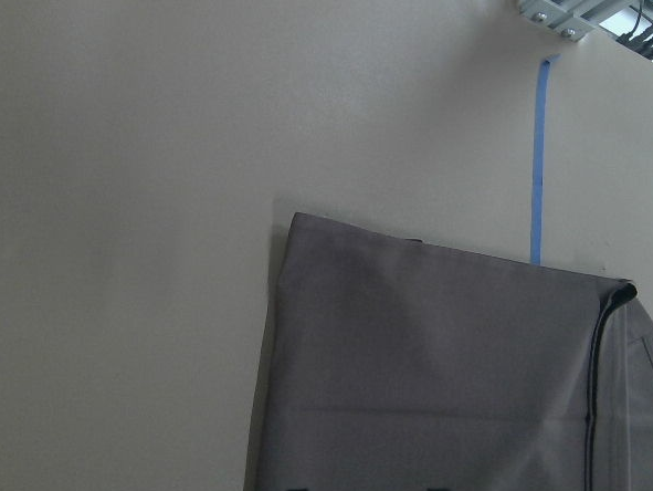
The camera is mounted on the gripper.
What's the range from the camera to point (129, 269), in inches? roughly 10.1 inches
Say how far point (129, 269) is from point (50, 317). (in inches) roughly 1.6 inches
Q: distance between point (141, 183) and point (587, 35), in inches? roughly 15.6 inches
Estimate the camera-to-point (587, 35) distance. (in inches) roughly 17.4 inches
